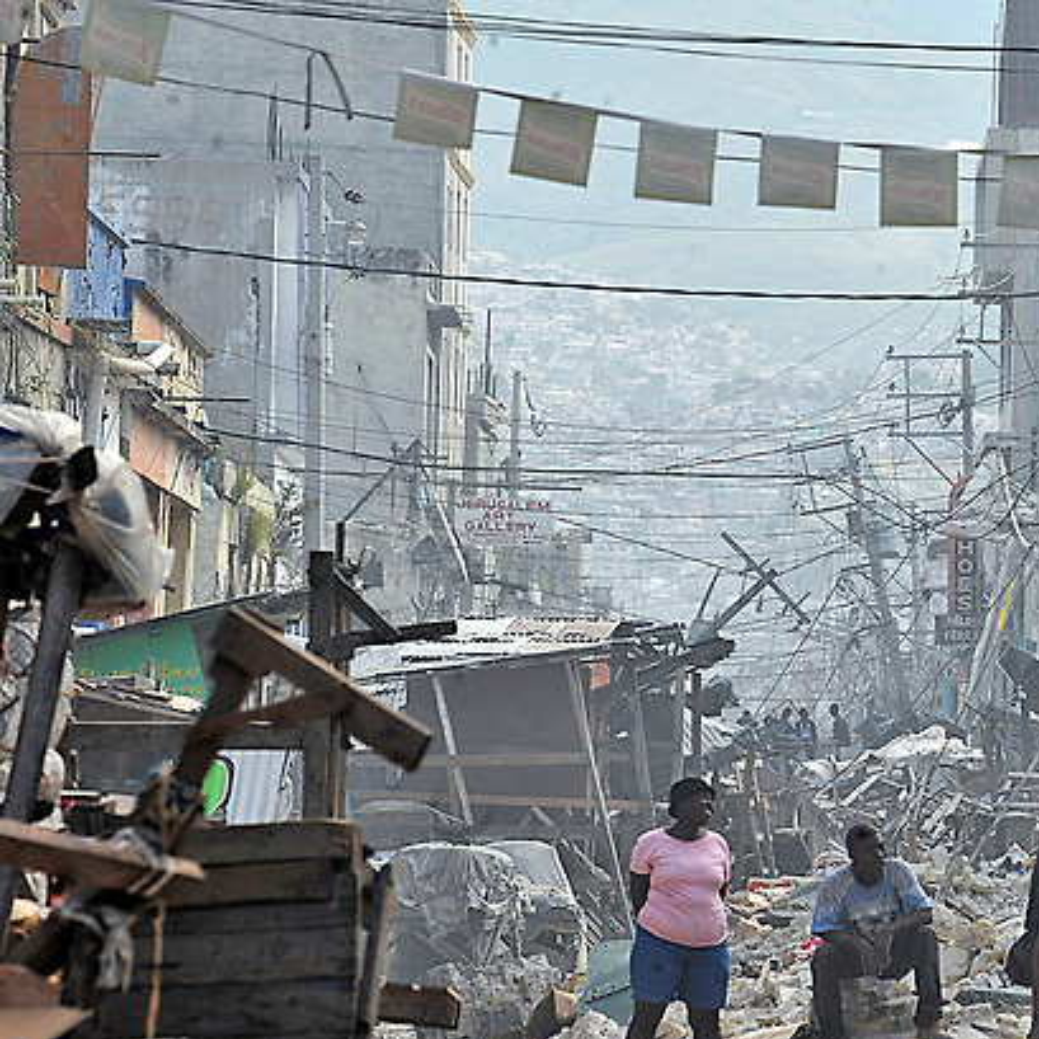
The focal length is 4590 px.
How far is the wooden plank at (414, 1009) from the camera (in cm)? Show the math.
Endpoints: (378, 1003), (461, 1010)
Actual size ≈ 23.8 cm
Size in pixels = √((461 - 378)² + (1010 - 1003)²) = 83 px
Distance = focal length · actual size / size in pixels = 4590 · 23.8 / 83 = 1316.2 cm
